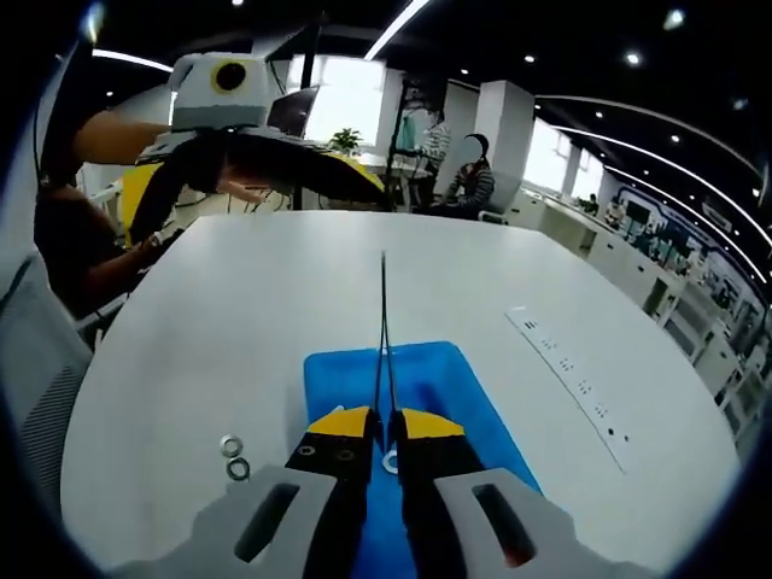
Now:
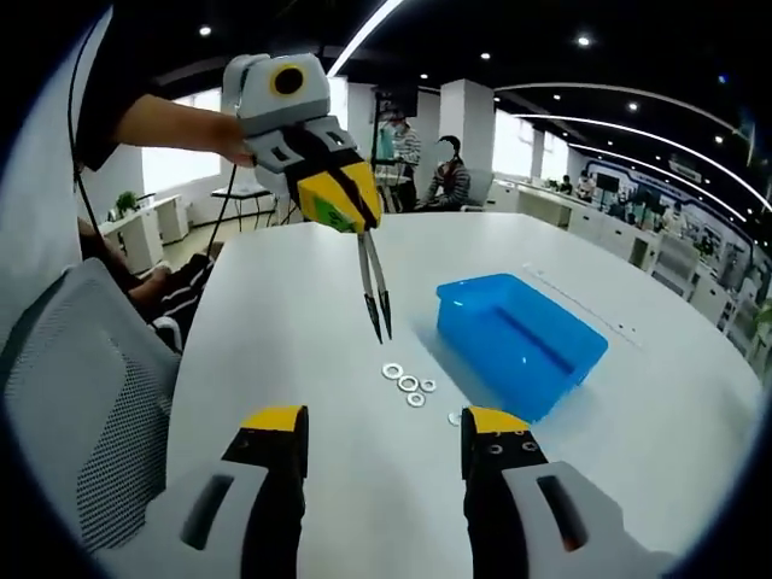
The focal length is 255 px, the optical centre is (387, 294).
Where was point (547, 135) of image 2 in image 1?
[584, 153]
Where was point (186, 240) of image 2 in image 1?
[201, 204]
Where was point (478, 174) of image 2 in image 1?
[505, 179]
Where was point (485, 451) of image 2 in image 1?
on the gripper
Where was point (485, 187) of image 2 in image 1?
[509, 194]
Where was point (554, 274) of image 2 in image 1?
[548, 326]
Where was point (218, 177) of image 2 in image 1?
hidden
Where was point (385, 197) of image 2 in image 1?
[402, 188]
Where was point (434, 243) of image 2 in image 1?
[403, 257]
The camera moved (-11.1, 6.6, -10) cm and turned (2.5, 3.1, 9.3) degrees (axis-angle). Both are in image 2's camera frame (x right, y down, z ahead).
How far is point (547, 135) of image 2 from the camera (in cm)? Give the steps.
In image 1: (584, 153)
Lens distortion: too large to triangulate
Estimated depth ≈ 450.4 cm
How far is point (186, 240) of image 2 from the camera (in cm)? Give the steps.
In image 1: (201, 204)
Lens distortion: too large to triangulate
Estimated depth ≈ 291.3 cm
